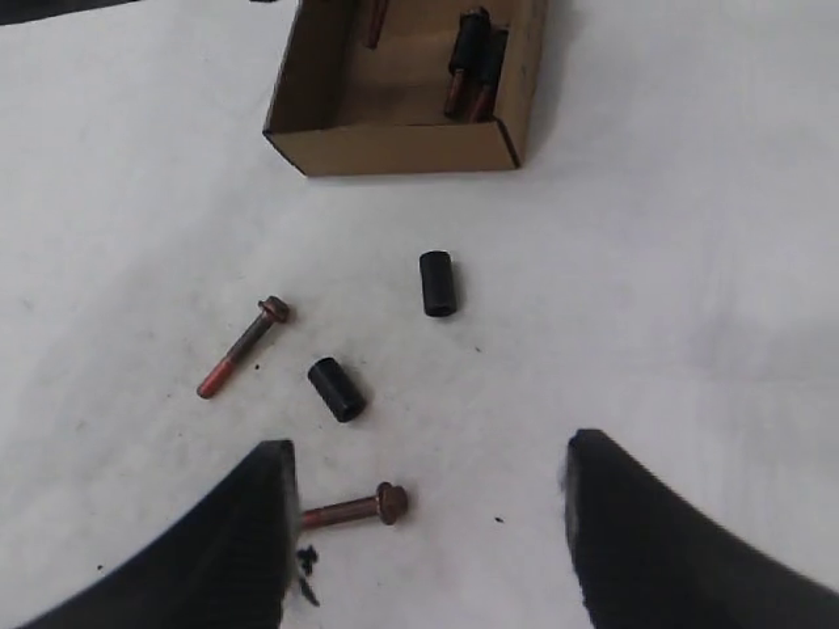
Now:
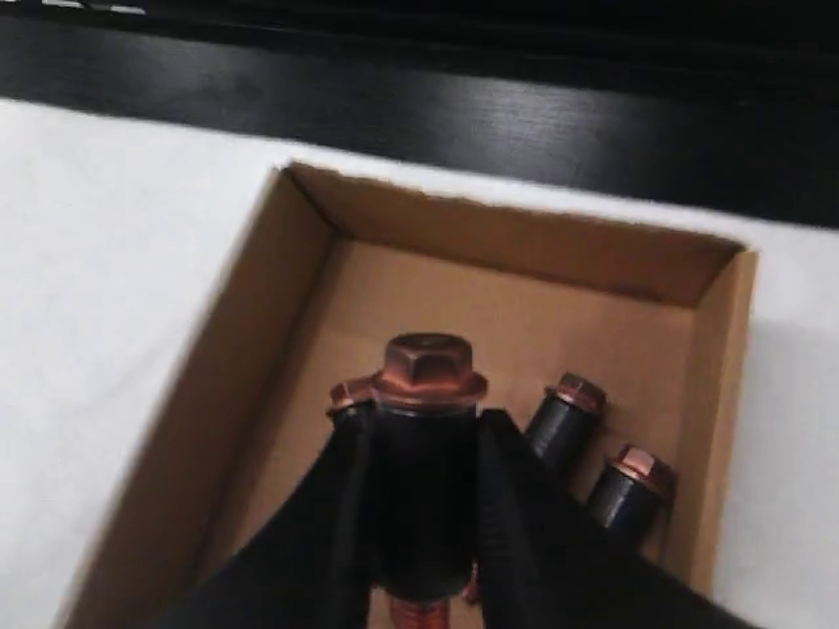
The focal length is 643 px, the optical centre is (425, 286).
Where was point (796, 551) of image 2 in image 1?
[595, 29]
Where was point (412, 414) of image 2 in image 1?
moved
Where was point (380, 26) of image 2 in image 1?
out of view
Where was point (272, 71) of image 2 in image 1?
out of view
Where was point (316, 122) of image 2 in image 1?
out of view
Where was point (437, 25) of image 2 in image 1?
out of view
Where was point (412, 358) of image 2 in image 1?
moved
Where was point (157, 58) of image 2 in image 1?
out of view
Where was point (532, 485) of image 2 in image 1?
on the gripper
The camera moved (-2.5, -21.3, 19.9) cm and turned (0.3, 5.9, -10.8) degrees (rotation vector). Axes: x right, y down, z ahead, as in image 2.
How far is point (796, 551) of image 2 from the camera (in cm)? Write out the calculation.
In image 1: (595, 29)
Lens distortion: small
Without the rotation = (595, 29) rotated by (-0.3, -5.9, 10.8) degrees = (569, 69)
Disparity in y = 69 - 551 = -482 px
Pixels from centre = 69 - 286 = -217 px
Depth = (focal length · move down - pixels from centre · move ahead) / disparity = (643 · (-21.3) - (-217) · 19.9) / (-482) = (-13695.9 - (-4318.3)) / (-482) = -9377.6 / (-482) = 19.5 cm
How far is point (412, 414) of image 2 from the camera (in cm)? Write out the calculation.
In image 1: it moved, so can't triangulate
Estimated depth ≈ 10.2 cm
